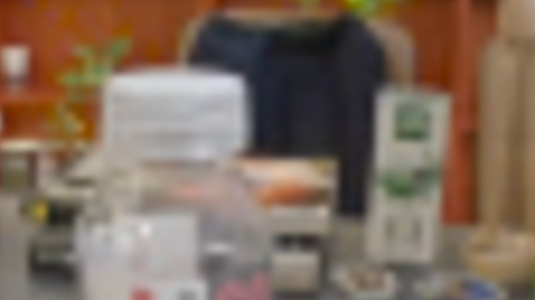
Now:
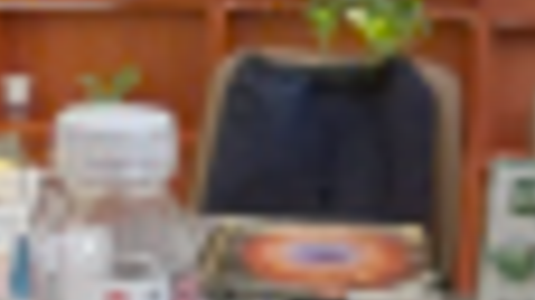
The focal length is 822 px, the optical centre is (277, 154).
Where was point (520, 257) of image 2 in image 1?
[406, 179]
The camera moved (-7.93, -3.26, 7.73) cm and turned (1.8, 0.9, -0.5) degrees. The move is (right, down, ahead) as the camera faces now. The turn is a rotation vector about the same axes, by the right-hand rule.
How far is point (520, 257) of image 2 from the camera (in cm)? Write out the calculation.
Same point in image 1: (406, 179)
Lens distortion: too large to triangulate
Depth ≈ 54.7 cm
